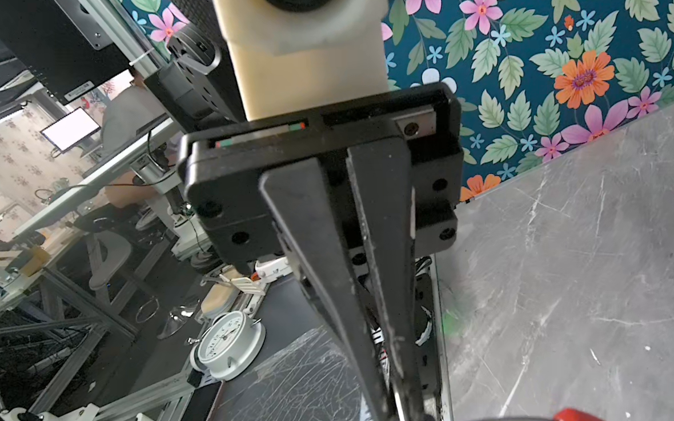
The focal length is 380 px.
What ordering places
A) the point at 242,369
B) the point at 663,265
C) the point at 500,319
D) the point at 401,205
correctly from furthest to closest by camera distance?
the point at 242,369 > the point at 500,319 > the point at 663,265 > the point at 401,205

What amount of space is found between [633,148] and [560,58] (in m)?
0.19

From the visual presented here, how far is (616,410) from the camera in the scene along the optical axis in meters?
0.33

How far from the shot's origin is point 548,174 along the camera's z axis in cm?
61.2

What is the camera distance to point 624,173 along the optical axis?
0.51m

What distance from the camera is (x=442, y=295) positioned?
1.880ft

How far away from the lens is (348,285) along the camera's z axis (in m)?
0.12

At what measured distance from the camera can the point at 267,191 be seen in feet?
0.42

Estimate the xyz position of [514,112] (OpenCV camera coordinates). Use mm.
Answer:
(337, -173, 679)

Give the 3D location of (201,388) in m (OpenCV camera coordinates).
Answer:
(-0.236, 0.304, 0.756)

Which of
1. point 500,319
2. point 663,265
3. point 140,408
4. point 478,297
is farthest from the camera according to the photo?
point 140,408

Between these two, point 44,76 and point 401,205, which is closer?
point 401,205

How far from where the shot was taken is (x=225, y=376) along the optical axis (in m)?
0.74

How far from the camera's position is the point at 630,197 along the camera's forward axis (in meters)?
0.48

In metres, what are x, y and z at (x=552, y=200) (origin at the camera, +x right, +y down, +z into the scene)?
(0.346, -0.015, 0.565)

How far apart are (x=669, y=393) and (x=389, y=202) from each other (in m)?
0.38

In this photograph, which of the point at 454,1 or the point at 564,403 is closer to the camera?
the point at 564,403

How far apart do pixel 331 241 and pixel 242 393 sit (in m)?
0.66

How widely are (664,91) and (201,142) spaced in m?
0.81

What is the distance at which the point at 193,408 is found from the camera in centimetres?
73.0

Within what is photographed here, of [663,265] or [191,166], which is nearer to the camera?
[191,166]

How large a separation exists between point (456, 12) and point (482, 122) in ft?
0.63
